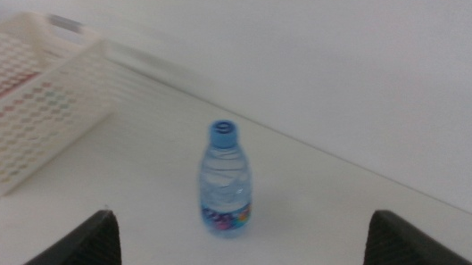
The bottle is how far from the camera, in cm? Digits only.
44.3
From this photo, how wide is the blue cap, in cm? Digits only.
2.8
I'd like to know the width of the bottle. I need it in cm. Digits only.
5.9
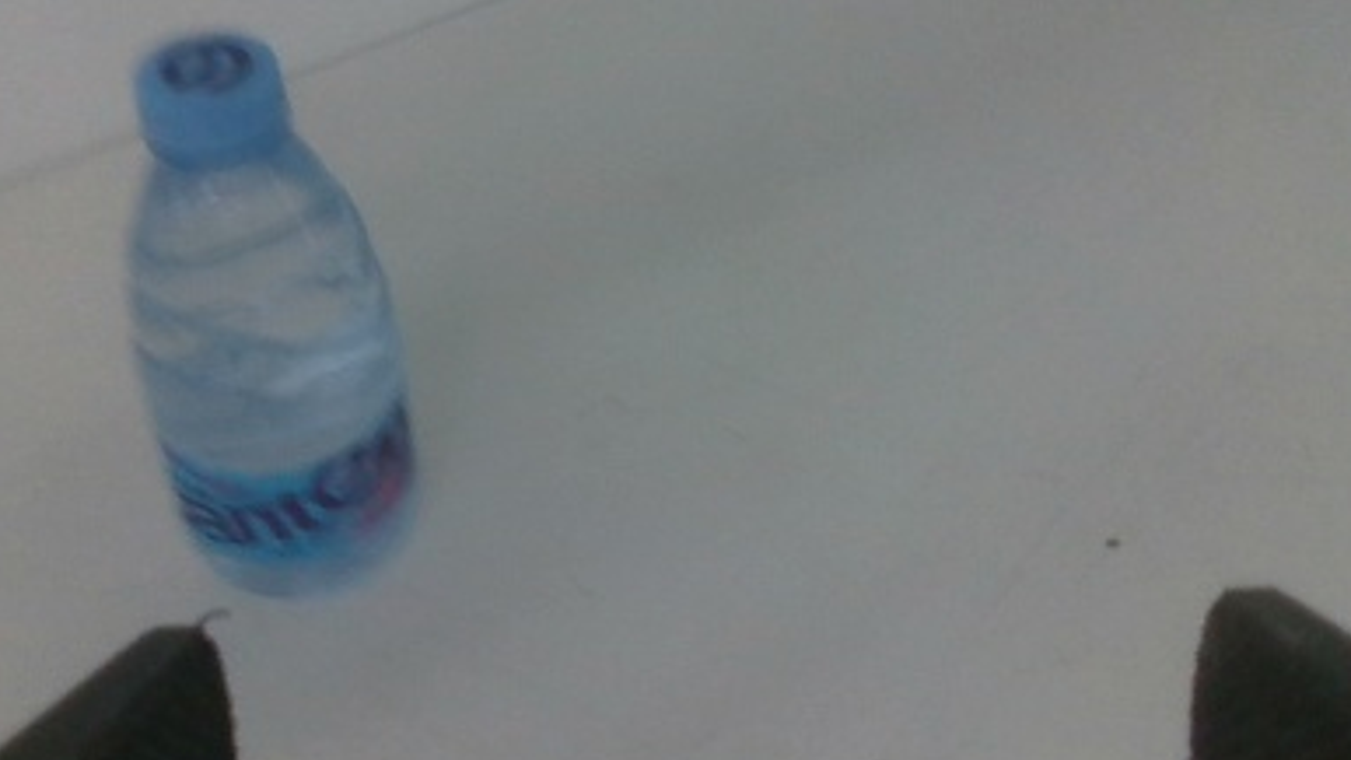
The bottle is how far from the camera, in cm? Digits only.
38.1
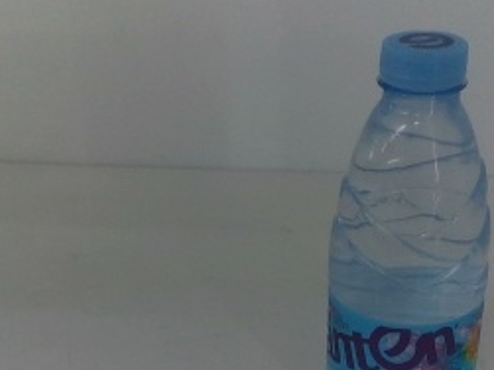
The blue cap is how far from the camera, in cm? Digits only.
31.2
